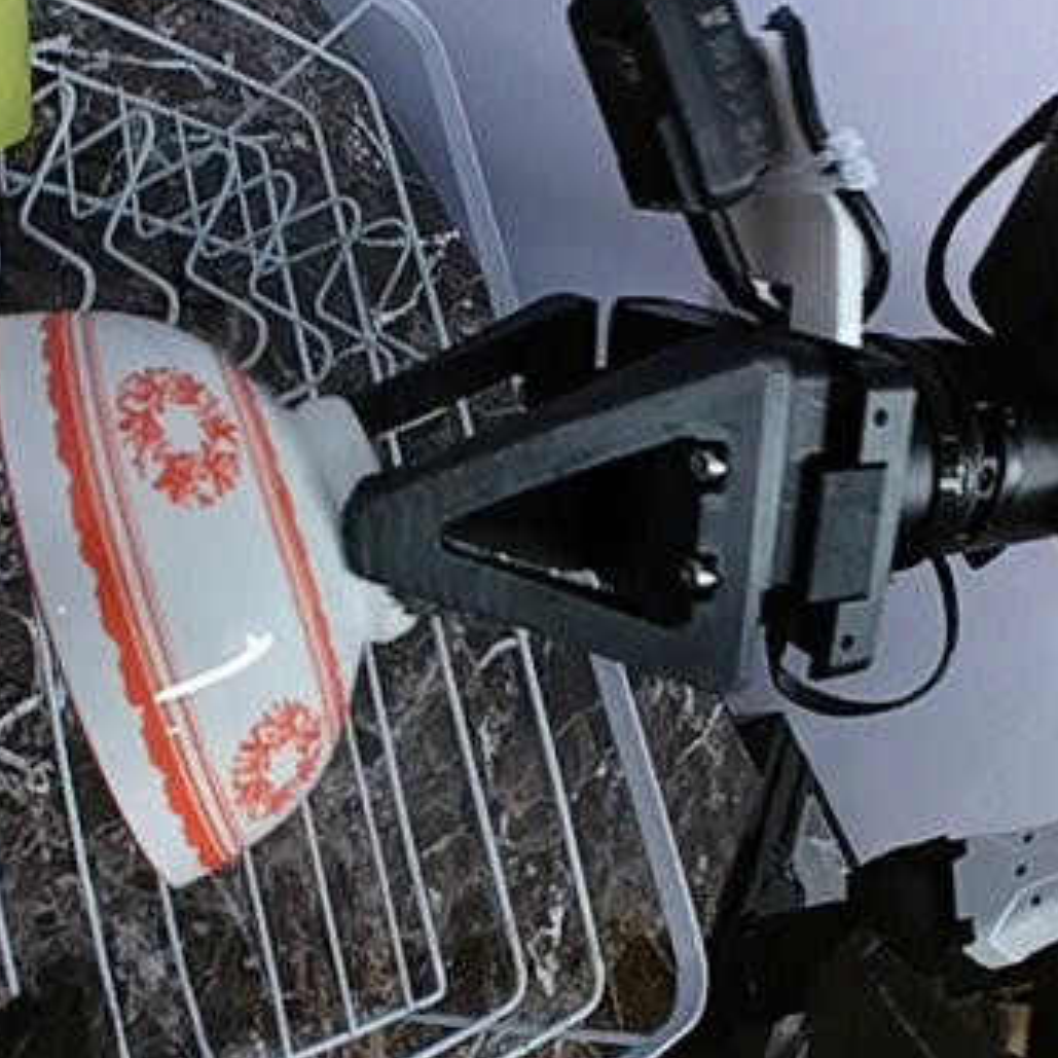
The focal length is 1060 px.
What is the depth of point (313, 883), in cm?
35.3
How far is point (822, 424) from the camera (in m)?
0.18
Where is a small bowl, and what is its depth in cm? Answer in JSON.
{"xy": [177, 498], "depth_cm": 15.3}
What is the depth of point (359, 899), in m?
0.37
